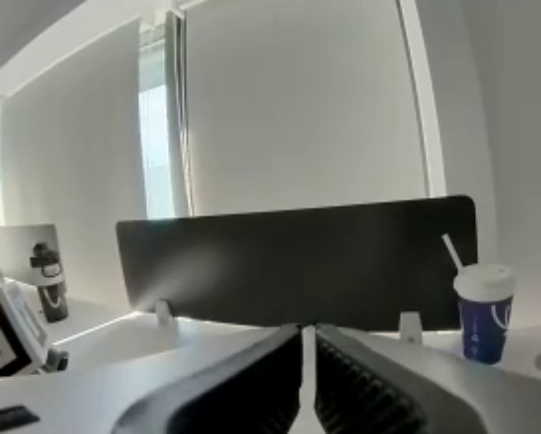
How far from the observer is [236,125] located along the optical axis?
33.23 inches

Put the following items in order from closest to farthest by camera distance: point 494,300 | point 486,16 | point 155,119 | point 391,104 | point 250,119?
point 494,300 → point 486,16 → point 391,104 → point 250,119 → point 155,119

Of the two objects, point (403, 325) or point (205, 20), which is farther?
point (205, 20)

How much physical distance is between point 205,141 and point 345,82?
453 mm

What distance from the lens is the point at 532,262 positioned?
45.8 cm

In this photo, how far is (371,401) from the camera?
0.075m

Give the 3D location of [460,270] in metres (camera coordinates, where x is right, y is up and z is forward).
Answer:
(0.277, -0.086, 0.392)

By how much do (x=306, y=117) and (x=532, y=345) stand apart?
0.705 m

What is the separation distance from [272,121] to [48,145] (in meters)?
1.061

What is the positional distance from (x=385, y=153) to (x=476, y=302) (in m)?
0.451

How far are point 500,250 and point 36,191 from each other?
1.719 m

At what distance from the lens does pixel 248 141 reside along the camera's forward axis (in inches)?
32.96

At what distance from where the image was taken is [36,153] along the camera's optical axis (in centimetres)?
121.4

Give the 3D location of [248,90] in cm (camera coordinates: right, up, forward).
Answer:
(-6.8, 36.4, 81.5)

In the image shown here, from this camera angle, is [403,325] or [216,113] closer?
[403,325]

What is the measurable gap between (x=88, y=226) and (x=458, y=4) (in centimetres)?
133.3

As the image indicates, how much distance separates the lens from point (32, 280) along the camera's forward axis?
0.710m

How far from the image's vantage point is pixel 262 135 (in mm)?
818

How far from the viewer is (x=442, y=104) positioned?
46.8cm

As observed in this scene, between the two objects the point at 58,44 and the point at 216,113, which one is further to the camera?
the point at 58,44

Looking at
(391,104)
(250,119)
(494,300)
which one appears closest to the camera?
(494,300)

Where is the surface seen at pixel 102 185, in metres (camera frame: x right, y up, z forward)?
(-0.614, 0.102, 1.028)

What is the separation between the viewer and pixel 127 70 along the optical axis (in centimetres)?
93.0
